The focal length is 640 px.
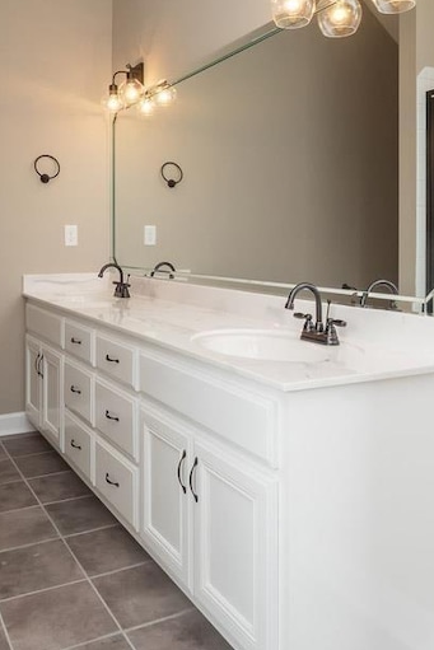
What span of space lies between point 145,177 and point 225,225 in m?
0.81

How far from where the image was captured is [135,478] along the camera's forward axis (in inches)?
83.3

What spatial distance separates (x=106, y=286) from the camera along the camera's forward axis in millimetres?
3564

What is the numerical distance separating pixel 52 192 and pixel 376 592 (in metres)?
2.57

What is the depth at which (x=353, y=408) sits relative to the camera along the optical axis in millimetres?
1472

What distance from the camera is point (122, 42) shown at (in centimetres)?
335

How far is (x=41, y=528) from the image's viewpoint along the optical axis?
242 centimetres

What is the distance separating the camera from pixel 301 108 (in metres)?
2.13

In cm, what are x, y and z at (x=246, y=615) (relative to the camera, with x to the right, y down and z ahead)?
(6, 65, 156)

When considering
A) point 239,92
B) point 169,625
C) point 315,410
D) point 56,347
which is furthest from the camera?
point 56,347

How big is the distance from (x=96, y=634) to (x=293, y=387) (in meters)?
0.98

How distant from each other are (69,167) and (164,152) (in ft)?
2.32

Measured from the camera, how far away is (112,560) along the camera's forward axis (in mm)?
2219

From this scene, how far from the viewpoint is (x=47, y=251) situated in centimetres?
341

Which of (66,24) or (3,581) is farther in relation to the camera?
(66,24)

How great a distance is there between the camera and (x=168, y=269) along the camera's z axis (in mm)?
2998

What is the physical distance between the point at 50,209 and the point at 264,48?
1.61m

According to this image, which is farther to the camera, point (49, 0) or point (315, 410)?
point (49, 0)

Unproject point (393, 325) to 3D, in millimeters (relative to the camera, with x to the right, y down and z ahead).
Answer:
(474, -7, 1795)

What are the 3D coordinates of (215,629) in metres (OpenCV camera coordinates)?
(-0.01, 0.81, 1.85)

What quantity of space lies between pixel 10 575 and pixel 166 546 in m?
0.56

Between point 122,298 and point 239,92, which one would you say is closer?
point 239,92

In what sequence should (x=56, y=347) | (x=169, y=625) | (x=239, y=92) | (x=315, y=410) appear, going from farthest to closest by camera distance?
1. (x=56, y=347)
2. (x=239, y=92)
3. (x=169, y=625)
4. (x=315, y=410)
